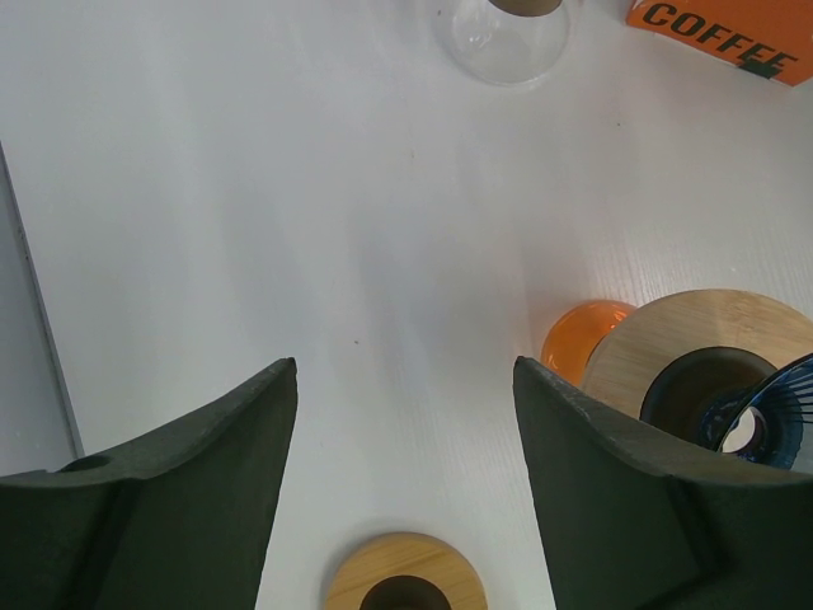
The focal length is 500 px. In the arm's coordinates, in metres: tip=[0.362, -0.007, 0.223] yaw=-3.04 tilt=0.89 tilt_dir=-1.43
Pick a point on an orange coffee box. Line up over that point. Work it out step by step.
Orange coffee box: pixel (764, 37)
Spot straight below the gripper: (426, 335)
Gap right in the picture ~ 0.215 m
Gap up in the picture ~ 0.186 m
Picture right, in the arm's axes = (cos(yaw), sin(yaw)) = (cos(-3.04), sin(-3.04)) = (-0.995, -0.101)
Picture up, in the arm's axes = (-sin(yaw), cos(yaw)) = (0.101, -0.995)
Move = gap right * picture right + gap up * picture up = 0.215 * (-0.995, -0.101) + 0.186 * (0.101, -0.995) = (-0.195, -0.207) m
Goal = tip + move = (0.362, -0.007) + (-0.195, -0.207) = (0.167, -0.214) m
Distance to move = sqrt((-0.195)**2 + (-0.207)**2) = 0.284 m
Already lined up (within 0.02 m)? 0.284 >= 0.02, so no
